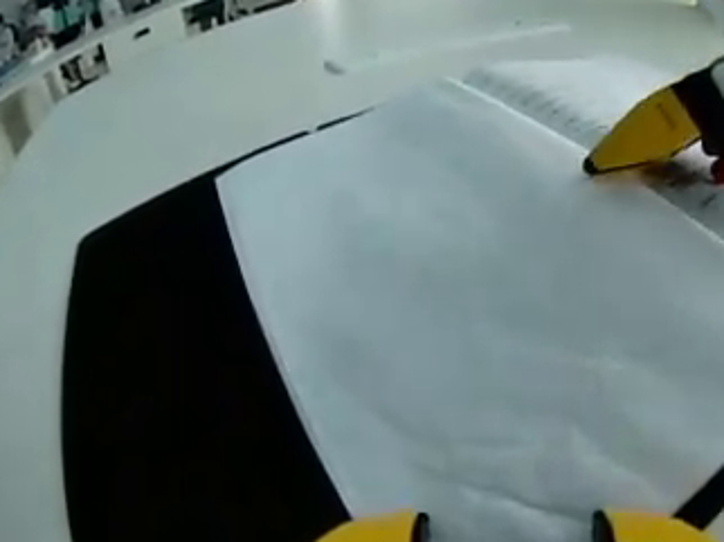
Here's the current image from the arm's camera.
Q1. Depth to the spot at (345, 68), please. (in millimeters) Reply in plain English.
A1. From the viewpoint of this photo, the spot at (345, 68) is 436 millimeters away.

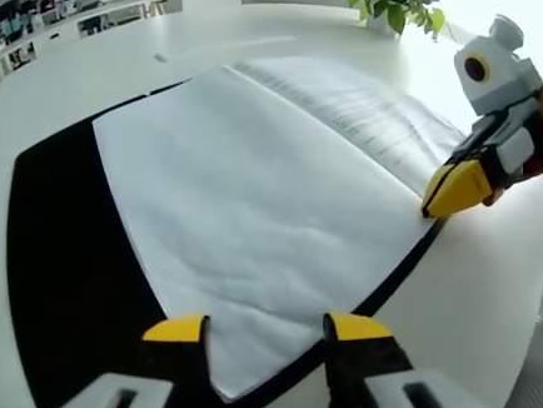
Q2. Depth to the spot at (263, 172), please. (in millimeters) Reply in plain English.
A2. From the viewpoint of this photo, the spot at (263, 172) is 190 millimeters away.

